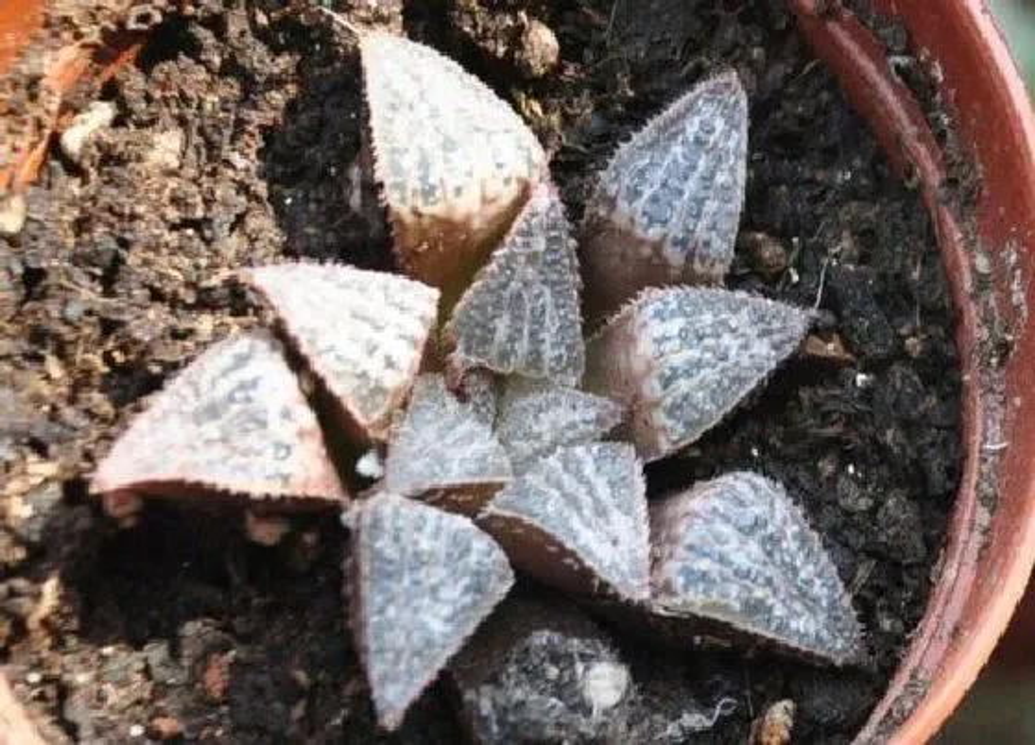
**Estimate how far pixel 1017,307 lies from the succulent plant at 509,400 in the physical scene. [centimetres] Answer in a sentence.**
The estimated distance from pixel 1017,307 to the succulent plant at 509,400 is 4.0 centimetres.

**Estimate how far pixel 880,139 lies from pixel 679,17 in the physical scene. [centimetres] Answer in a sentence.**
The estimated distance from pixel 880,139 to pixel 679,17 is 2.0 centimetres.

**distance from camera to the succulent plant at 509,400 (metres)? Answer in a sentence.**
From the lens, the succulent plant at 509,400 is about 0.167 metres away.

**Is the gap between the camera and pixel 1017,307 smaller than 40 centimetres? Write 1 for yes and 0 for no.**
1

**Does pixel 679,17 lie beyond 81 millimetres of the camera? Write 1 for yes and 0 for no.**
1

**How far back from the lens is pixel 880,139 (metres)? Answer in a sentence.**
The z-distance from the camera to pixel 880,139 is 0.182 metres.

